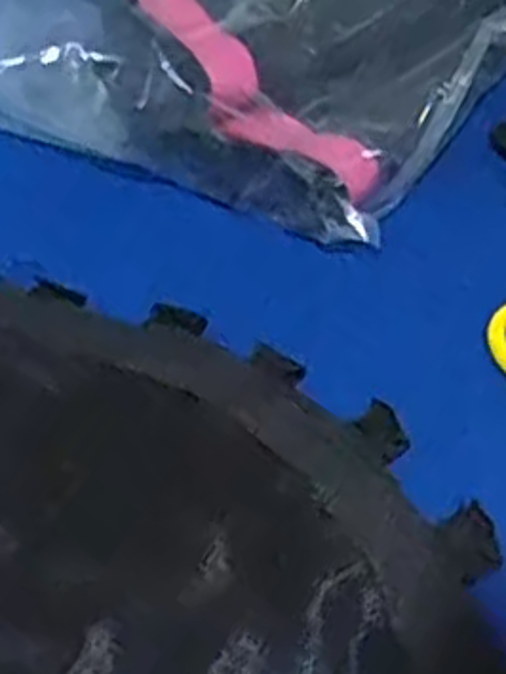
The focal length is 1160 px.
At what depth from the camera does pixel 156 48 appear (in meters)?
0.77

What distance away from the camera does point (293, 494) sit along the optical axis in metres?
0.58

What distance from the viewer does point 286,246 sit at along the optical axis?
0.75m

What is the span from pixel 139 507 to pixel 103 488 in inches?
0.96

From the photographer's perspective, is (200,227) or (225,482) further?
(200,227)

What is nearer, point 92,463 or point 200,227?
point 92,463

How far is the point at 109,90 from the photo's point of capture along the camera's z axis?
30.92 inches

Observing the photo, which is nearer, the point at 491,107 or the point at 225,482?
the point at 225,482

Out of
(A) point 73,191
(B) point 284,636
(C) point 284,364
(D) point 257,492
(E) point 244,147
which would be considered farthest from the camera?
(A) point 73,191

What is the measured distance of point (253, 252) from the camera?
0.76 m

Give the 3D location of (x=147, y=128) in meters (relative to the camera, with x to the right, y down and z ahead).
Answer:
(-0.070, -0.139, 0.775)

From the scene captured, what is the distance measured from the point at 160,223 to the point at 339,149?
5.56 inches

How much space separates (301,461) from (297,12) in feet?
1.18

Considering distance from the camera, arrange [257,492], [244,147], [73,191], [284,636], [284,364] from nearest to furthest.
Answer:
[284,636]
[257,492]
[284,364]
[244,147]
[73,191]

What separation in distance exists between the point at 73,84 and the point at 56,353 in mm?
223

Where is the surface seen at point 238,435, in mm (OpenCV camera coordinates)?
(-7, 50, 611)

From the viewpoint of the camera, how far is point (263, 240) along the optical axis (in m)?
0.76

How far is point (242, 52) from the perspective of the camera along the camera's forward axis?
76.8cm

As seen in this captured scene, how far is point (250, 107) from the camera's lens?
73.9cm

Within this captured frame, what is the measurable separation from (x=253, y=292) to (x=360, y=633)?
305 millimetres

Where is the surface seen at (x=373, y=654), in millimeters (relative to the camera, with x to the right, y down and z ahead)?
(52, 136, 512)

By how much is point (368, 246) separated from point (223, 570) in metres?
0.24

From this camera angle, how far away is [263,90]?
769 mm
